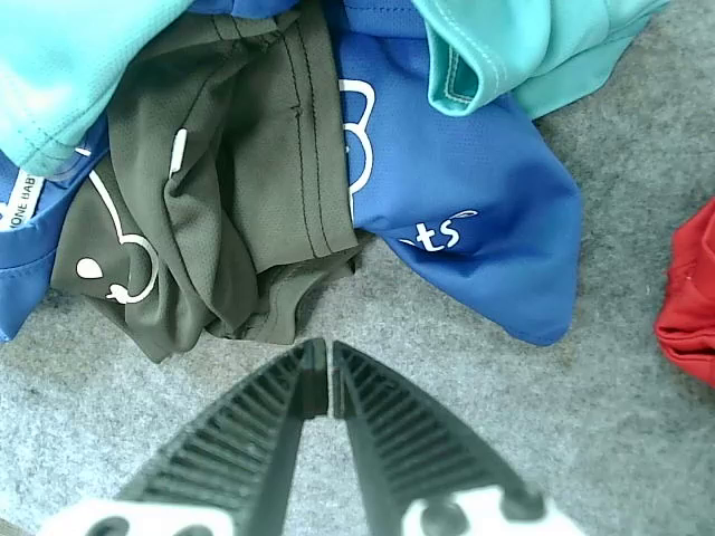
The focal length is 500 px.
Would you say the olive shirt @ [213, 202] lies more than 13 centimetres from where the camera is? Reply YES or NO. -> YES
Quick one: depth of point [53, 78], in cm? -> About 15.6 centimetres.
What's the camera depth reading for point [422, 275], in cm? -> The camera is 21.7 centimetres from point [422, 275].
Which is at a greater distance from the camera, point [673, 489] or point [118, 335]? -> Point [118, 335] lies farther out.
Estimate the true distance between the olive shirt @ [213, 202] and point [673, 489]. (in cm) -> It comes to 23.6 centimetres.
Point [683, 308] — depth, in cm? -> 20.2 centimetres or so.
